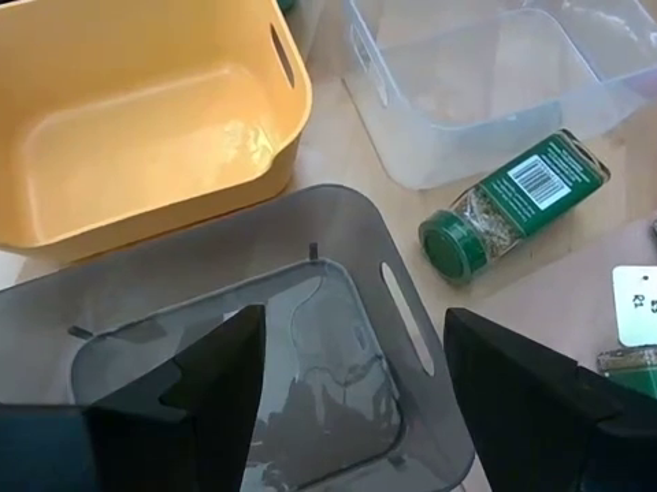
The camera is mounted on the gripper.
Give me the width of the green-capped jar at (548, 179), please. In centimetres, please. 4.0
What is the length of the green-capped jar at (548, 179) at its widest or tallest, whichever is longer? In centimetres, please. 11.3
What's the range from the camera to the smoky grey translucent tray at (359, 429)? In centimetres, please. 24.6
